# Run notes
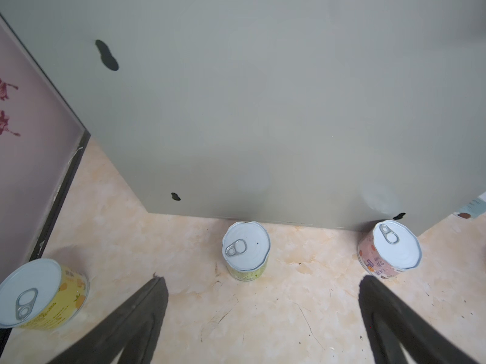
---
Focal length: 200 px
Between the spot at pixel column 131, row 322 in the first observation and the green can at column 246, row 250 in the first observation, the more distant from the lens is the green can at column 246, row 250 in the first observation.
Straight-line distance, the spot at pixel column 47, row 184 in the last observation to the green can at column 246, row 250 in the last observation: 0.485m.
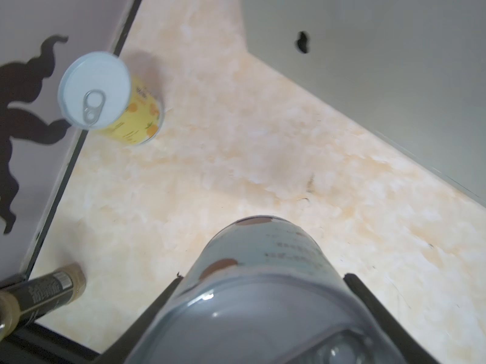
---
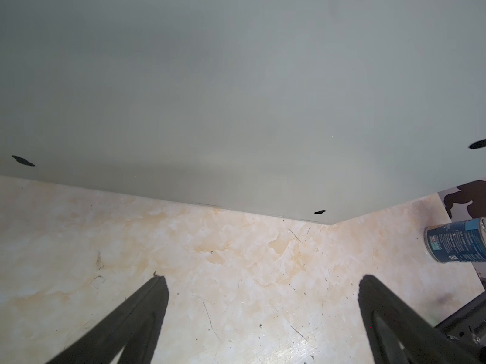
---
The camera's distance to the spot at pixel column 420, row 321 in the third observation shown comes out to 0.063m.
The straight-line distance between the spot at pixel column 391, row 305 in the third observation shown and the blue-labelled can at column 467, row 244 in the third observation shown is 0.537m.
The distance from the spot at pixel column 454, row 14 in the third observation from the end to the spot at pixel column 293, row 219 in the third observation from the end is 0.309m.
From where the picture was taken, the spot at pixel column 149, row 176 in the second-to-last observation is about 0.262m away.
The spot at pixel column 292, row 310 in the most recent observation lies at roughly 0.331m from the camera.
